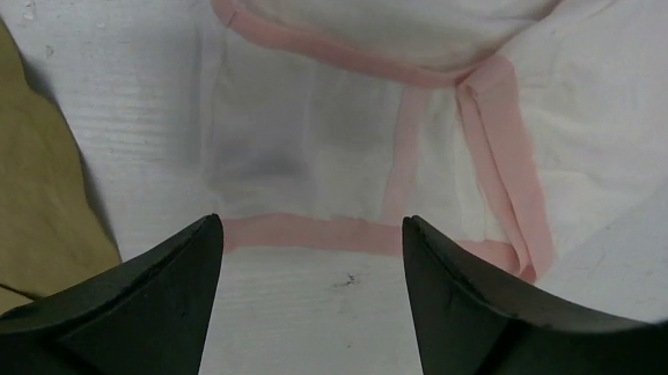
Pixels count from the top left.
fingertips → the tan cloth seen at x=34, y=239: 11 centimeters
